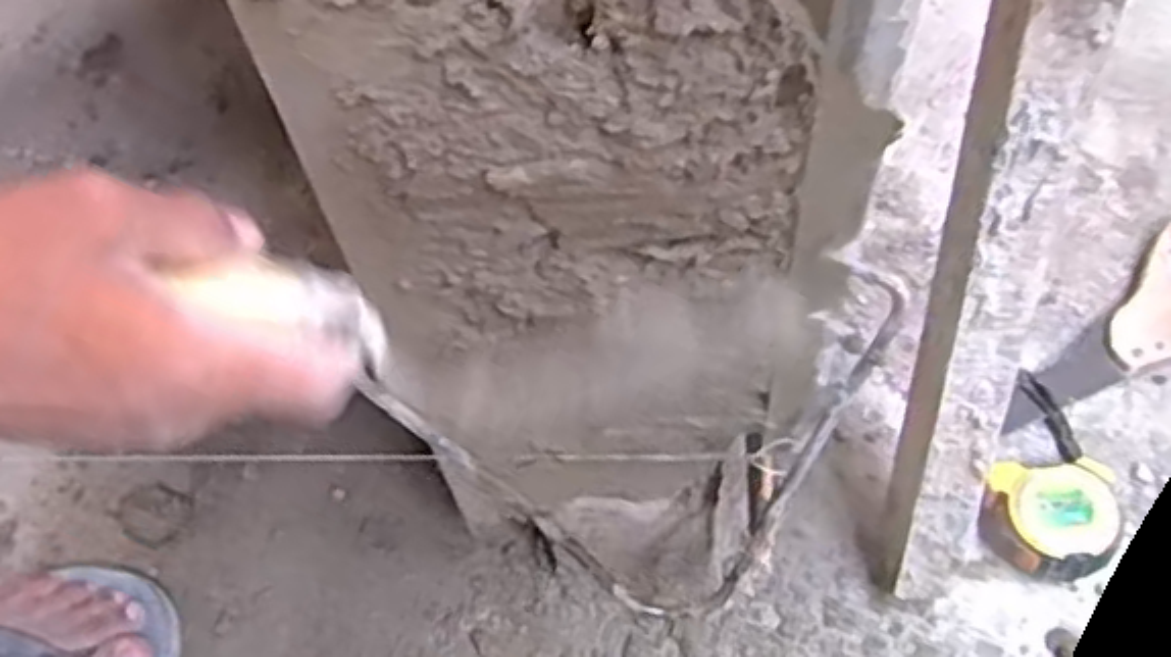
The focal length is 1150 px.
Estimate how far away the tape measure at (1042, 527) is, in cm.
77.6
